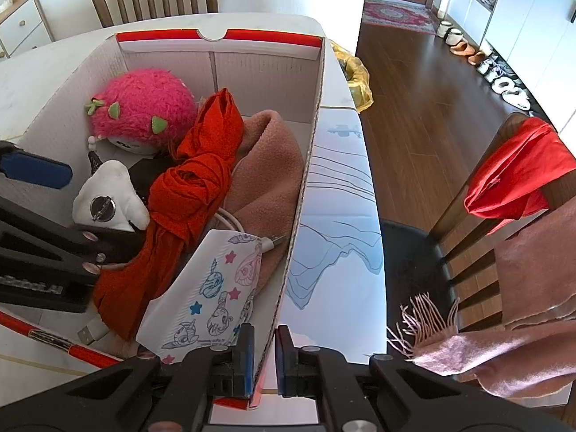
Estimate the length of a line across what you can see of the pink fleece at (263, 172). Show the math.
Real size ≈ 5.1 cm
Endpoints: (235, 166), (301, 181)
Size in pixels = √((301 - 235)² + (181 - 166)²) = 68 px
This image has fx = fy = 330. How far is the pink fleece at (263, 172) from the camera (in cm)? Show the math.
Depth = focal length · real size / size in pixels = 330 · 5.1 / 68 = 24.7 cm
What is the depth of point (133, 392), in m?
0.065
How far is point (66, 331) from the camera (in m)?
0.229
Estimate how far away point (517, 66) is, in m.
1.354
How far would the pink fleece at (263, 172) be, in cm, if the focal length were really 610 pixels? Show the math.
Depth = focal length · real size / size in pixels = 610 · 5.1 / 68 = 45.8 cm
